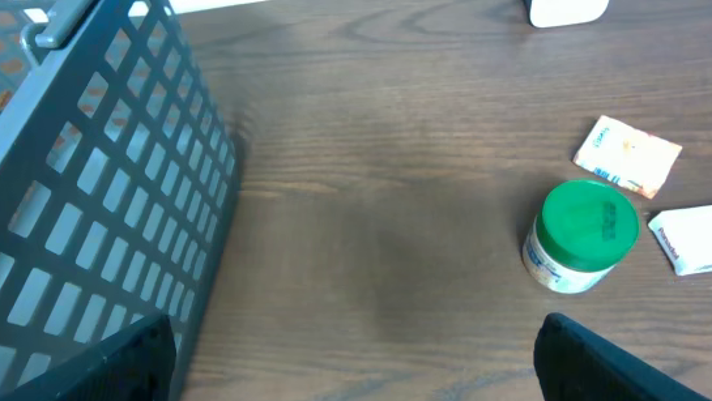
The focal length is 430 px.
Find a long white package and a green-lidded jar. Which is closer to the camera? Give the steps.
Long white package: pixel (710, 237), depth ~ 34.5 cm
Green-lidded jar: pixel (582, 237), depth ~ 30.3 cm
Depths: 30.3 < 34.5
Answer: green-lidded jar
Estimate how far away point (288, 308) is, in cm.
39.7
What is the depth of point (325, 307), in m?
0.392
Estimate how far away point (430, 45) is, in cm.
53.6
